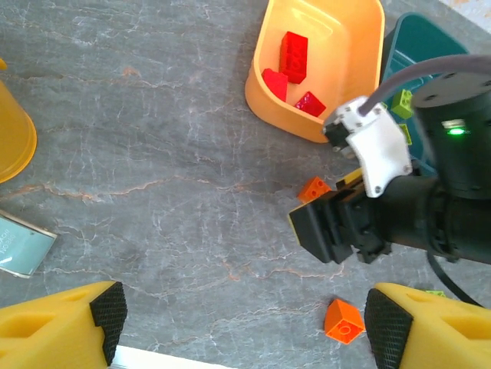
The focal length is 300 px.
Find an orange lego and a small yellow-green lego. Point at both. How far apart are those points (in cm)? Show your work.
Orange lego: at (343, 324), depth: about 33.3 cm
Small yellow-green lego: at (401, 101), depth: about 45.2 cm
Offset in the image plane: about 30.9 cm
Depth offset = 45.2 - 33.3 = 11.9 cm
Total distance = sqrt(offset in the image plane^2 + depth offset^2) = sqrt(30.9^2 + 11.9^2) = 33.1 cm
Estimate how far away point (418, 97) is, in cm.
17.3
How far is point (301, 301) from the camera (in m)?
0.348
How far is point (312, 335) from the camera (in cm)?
34.3
